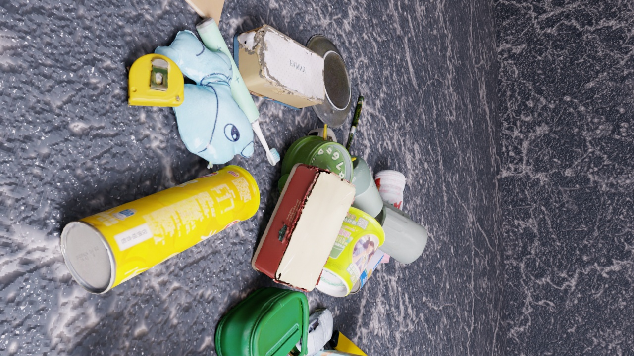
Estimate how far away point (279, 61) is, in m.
0.67
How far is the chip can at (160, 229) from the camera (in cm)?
48.2
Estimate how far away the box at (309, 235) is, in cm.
64.1
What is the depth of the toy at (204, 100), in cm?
55.4
